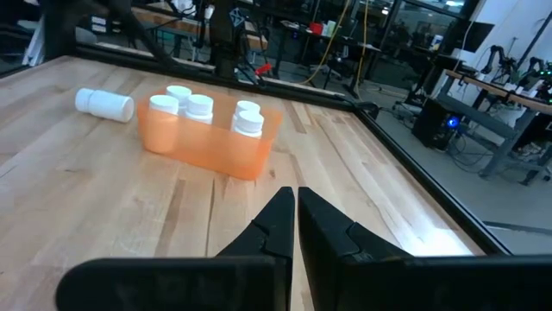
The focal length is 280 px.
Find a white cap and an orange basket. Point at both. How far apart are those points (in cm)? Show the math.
White cap: pixel (164, 103), depth ~ 36.0 cm
Orange basket: pixel (200, 143), depth ~ 36.2 cm
Offset across the image ~ 7.0 cm
Depth offset = 36.2 - 36.0 = 0.2 cm
Total distance = sqrt(offset across the image**2 + depth offset**2) = sqrt(7.0**2 + 0.2**2) = 7.0 cm
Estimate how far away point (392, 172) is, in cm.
51.1
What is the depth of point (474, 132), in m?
3.328
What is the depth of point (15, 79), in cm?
47.2
